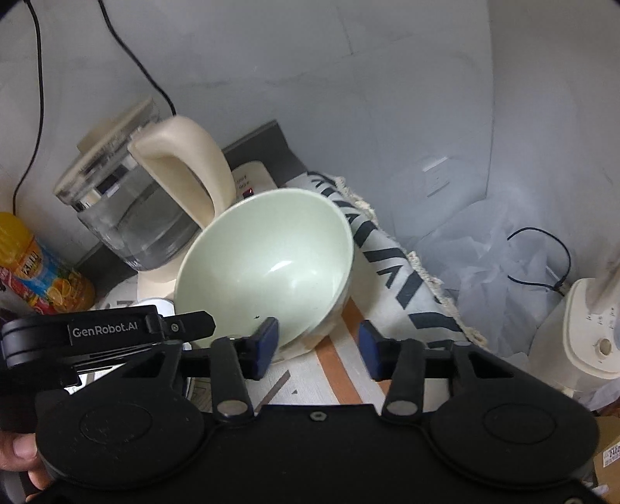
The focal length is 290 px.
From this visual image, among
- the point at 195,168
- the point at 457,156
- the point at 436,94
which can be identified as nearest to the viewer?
the point at 195,168

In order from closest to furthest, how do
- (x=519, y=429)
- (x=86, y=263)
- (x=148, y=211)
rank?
(x=519, y=429) → (x=148, y=211) → (x=86, y=263)

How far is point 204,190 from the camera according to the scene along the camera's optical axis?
28.7 cm

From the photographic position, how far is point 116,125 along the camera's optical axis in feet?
0.623

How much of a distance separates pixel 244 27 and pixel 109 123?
0.762 ft

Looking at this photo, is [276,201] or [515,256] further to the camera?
[515,256]

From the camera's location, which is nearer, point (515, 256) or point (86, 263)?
point (86, 263)

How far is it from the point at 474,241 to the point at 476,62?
0.468 metres

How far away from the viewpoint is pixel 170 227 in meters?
0.266

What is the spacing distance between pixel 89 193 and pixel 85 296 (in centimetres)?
29.1

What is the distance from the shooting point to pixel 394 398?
0.197 feet

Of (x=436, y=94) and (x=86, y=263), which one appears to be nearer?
(x=86, y=263)

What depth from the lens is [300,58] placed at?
0.369 metres

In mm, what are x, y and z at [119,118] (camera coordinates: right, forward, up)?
(-196, 212, 136)

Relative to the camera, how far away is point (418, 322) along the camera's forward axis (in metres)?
0.213

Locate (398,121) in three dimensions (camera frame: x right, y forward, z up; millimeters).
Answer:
(160, 523, 271)

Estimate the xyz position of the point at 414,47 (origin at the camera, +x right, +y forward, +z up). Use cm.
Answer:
(18.0, 41.6, 39.1)

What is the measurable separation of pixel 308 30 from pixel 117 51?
279mm

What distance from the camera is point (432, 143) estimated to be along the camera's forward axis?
601 millimetres

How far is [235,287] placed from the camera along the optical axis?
0.882ft

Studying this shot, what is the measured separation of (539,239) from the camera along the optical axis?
656 mm

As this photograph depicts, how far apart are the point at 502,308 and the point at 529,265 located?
0.160 metres

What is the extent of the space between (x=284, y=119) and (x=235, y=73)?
11.6 centimetres
